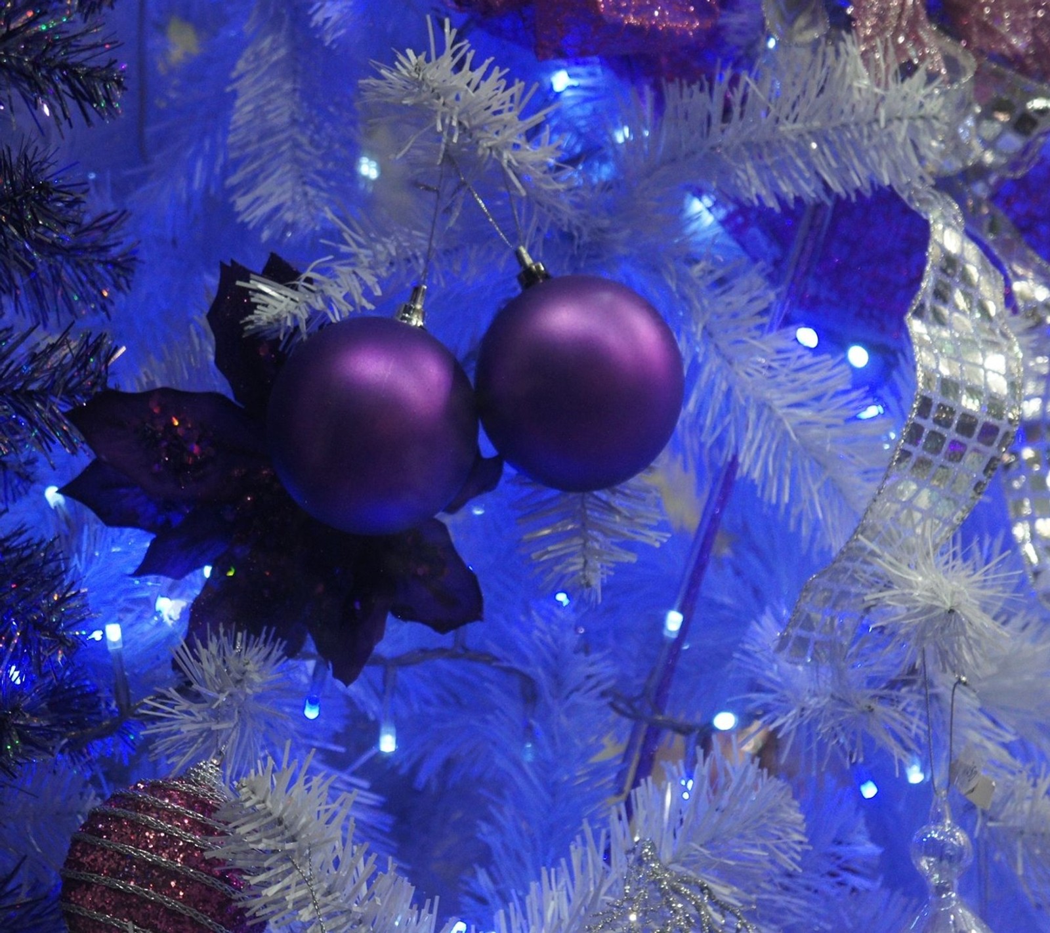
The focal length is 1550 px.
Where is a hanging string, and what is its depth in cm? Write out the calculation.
Location: (929, 724)
Edges: (923, 649), (934, 796)
Span in the image = √((934 - 923)² + (796 - 649)²) = 147 px
Real span ≈ 5.6 cm
Depth = focal length × real span / span in the image = 1550 × 5.6 / 147 = 59.0 cm
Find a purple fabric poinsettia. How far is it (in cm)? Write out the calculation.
Location: (254, 514)
Edges: (103, 392), (446, 631)
Span in the image = √((446 - 103)² + (631 - 392)²) = 418 px
Real span ≈ 16.2 cm
Depth = focal length × real span / span in the image = 1550 × 16.2 / 418 = 60.1 cm
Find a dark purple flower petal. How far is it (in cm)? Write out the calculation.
Location: (173, 441)
Edges: (68, 416), (268, 462)
Span in the image = √((268 - 68)² + (462 - 416)²) = 205 px
Real span ≈ 7.8 cm
Depth = focal length × real span / span in the image = 1550 × 7.8 / 205 = 59.0 cm
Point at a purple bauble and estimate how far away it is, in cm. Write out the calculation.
Location: (579, 382)
Edges: (570, 275), (589, 489)
Span in the image = √((589 - 570)² + (489 - 275)²) = 215 px
Real span ≈ 7.8 cm
Depth = focal length × real span / span in the image = 1550 × 7.8 / 215 = 56.2 cm
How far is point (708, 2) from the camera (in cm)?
63.1
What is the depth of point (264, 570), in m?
0.60
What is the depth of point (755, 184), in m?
0.61
